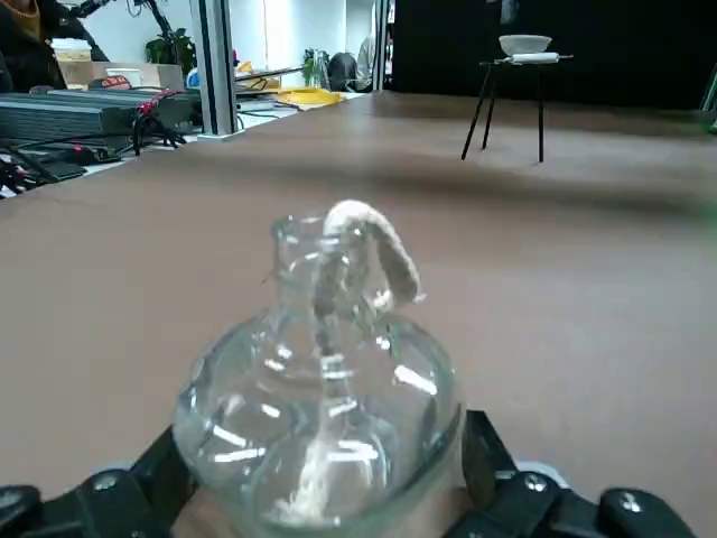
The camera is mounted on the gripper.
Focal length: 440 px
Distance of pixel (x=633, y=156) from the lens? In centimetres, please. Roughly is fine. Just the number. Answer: 69
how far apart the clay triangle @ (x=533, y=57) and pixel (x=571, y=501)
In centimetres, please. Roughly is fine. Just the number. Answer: 59
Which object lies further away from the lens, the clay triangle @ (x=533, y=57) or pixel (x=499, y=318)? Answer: clay triangle @ (x=533, y=57)
